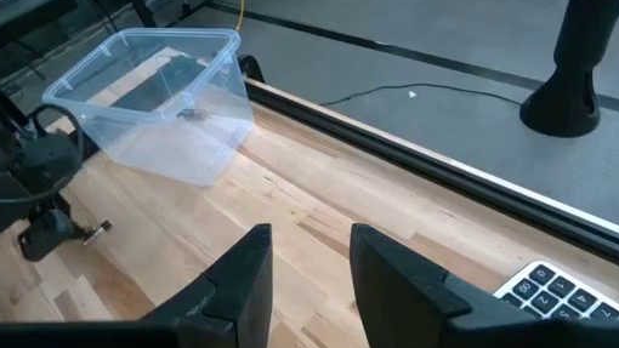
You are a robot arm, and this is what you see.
fingertip aim correction toward the calculator: 0.219 meters right, 0.161 meters down
the calculator forward separation from the fingertips along the tool axis: 0.188 meters
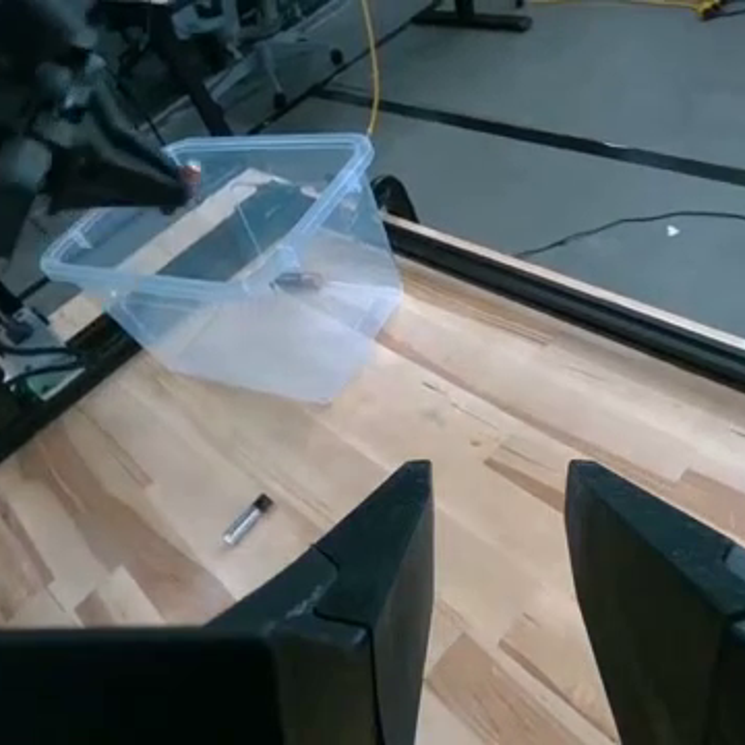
fingertip aim correction toward the black-and-copper Duracell battery located at (251, 516): 0.155 meters left, 0.219 meters down
the black-and-copper Duracell battery located at (251, 516) forward separation from the fingertips along the tool axis: 0.335 meters
